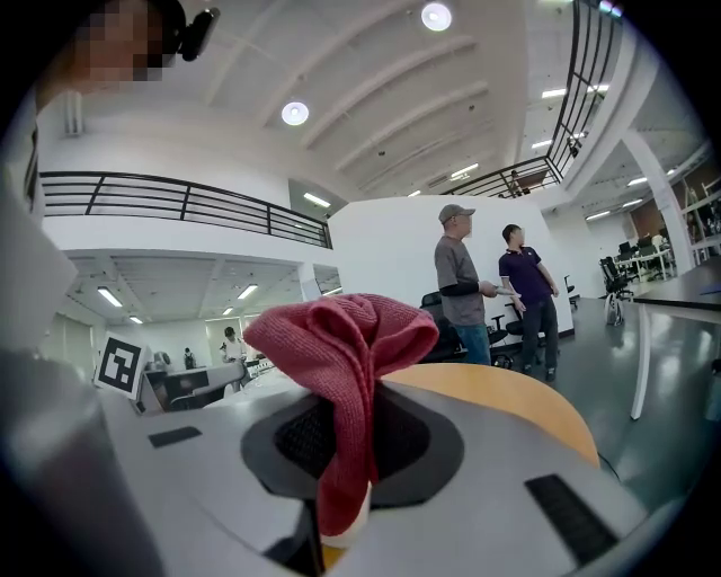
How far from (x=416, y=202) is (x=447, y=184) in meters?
4.900

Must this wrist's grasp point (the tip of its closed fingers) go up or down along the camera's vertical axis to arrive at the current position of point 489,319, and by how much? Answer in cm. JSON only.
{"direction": "down", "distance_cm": 28.0}

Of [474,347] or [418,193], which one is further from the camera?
[418,193]

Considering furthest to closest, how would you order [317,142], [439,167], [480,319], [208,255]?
[439,167]
[317,142]
[208,255]
[480,319]

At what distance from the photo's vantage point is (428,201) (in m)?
2.668

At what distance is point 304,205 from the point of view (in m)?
5.354

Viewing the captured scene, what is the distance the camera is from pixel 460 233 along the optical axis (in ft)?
3.724

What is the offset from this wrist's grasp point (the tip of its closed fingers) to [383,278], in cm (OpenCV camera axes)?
(52.7, -40.1, 308.6)

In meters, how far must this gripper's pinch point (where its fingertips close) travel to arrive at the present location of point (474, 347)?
1.354

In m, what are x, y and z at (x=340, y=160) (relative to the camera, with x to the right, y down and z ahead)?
(-0.513, -4.584, 4.808)

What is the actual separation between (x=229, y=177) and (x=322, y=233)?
2.479 metres

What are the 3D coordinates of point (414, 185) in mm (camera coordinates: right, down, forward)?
(2442, -4727, 6241)

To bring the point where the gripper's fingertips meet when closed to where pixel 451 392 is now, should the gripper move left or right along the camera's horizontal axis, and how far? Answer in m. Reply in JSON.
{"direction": "right", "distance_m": 0.319}

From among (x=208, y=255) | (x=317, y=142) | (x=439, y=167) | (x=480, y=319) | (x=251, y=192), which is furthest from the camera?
(x=439, y=167)

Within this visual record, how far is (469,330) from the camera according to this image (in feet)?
3.606

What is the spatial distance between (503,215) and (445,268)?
222.5cm

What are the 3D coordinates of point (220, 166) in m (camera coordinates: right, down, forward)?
(-2.672, -2.583, 2.318)

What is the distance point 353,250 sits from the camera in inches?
142.23

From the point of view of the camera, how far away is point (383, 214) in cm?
317.2

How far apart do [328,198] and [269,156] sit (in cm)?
230.1

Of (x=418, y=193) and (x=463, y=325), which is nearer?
(x=463, y=325)

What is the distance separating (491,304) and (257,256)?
3.739m

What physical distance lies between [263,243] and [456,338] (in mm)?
3316

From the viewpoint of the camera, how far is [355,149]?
14.644 ft

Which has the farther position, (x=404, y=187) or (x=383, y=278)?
(x=404, y=187)

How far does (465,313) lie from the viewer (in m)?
1.094

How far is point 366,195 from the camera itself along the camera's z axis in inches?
249.84
